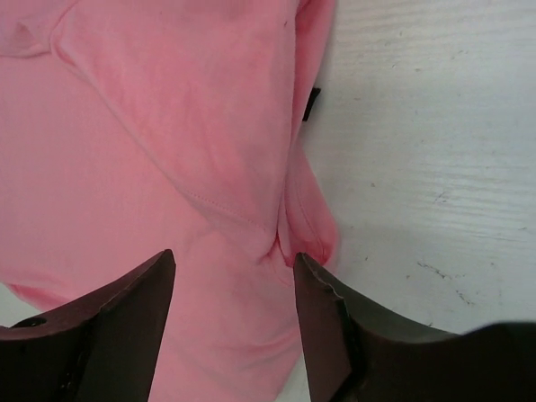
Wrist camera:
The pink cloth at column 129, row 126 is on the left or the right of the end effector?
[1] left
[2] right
[1] left
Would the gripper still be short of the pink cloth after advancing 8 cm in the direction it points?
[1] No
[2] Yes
[2] Yes
